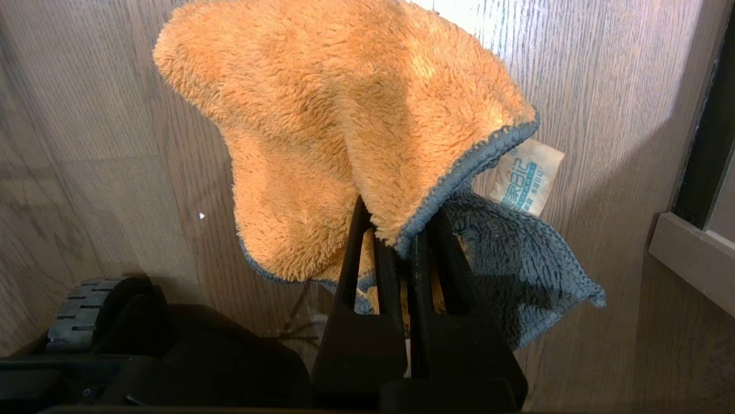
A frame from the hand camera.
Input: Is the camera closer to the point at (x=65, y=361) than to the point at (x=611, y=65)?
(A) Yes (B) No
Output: (A)
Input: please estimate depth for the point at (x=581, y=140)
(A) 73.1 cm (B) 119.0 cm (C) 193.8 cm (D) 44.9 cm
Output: (D)
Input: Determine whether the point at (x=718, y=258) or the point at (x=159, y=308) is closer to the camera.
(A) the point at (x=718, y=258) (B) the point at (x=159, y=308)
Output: (A)
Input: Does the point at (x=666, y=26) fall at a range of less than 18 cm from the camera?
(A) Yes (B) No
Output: (B)
